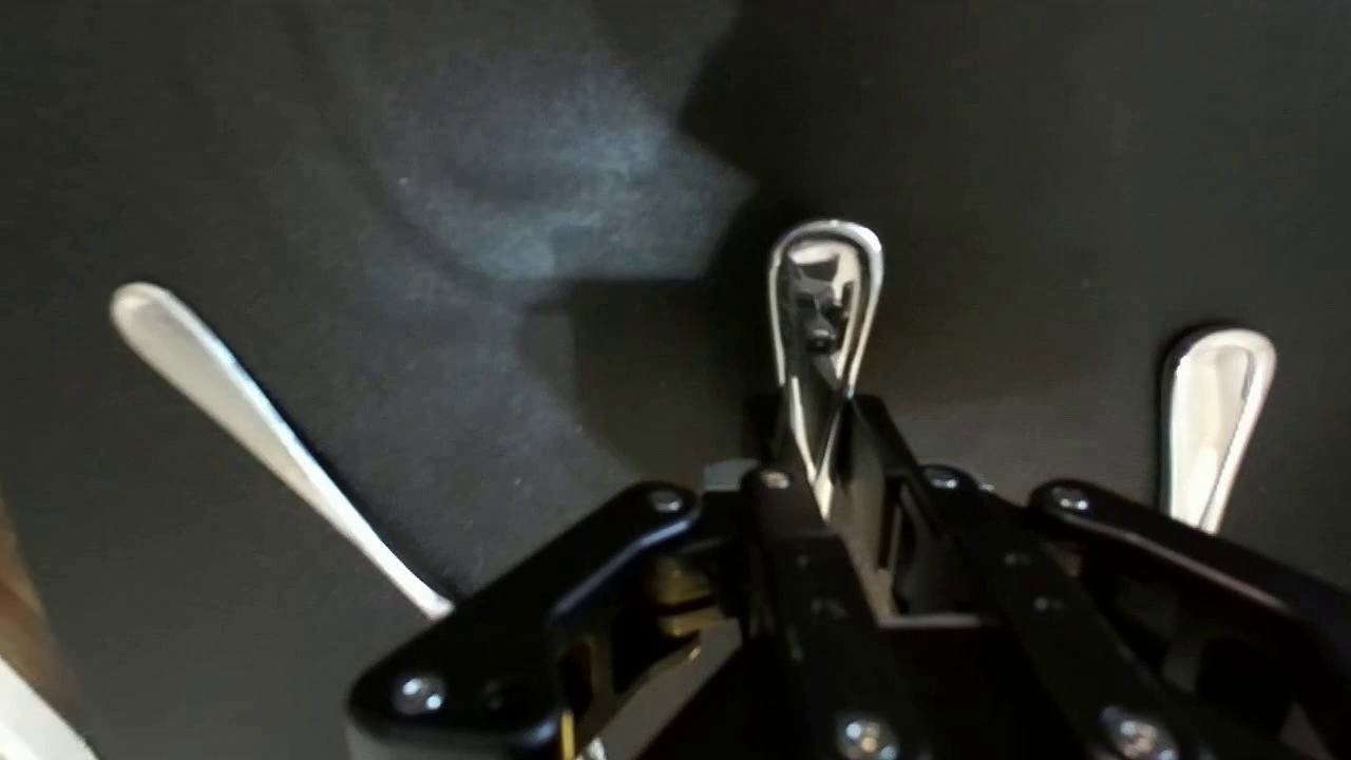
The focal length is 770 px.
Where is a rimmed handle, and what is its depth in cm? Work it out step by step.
Pixel: (1214, 412)
Edge pixels: (1158, 405), (1250, 438)
Span in pixels = √((1250 − 1158)² + (438 − 405)²) = 98 px
Actual span ≈ 2.3 cm
Depth = focal length × actual span / span in pixels = 770 × 2.3 / 98 = 18.1 cm
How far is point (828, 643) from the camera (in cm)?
8.3
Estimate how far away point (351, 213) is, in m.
0.173
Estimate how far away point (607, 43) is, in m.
0.160
